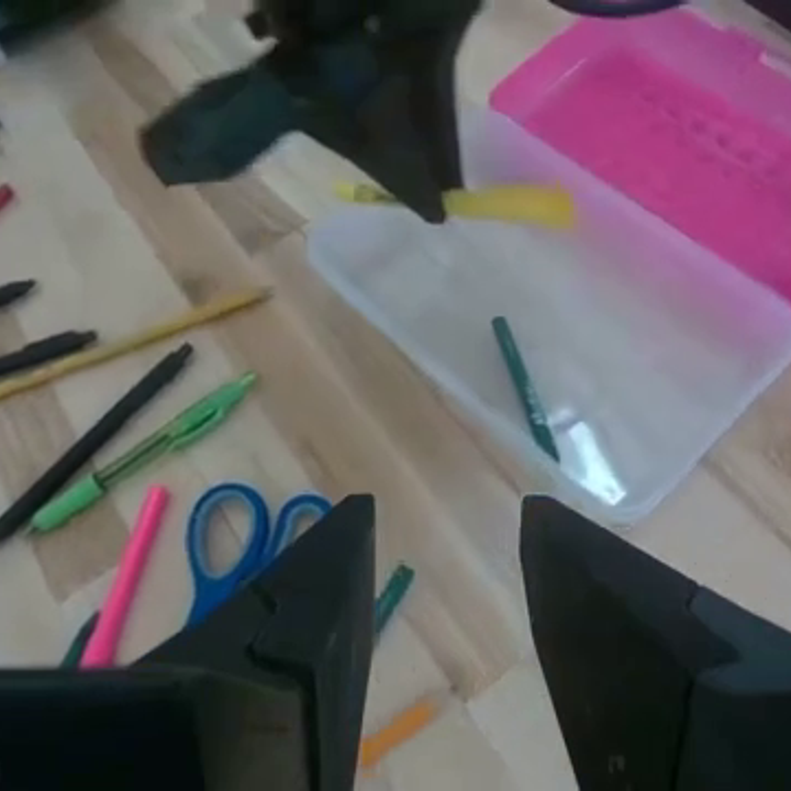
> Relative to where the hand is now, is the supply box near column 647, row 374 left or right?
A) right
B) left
A
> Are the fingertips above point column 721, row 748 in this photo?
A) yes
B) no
A
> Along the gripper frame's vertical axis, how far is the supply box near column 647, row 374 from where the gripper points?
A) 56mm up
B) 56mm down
B
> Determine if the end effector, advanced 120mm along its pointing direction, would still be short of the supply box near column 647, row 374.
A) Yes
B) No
A
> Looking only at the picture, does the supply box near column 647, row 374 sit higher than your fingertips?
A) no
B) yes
B
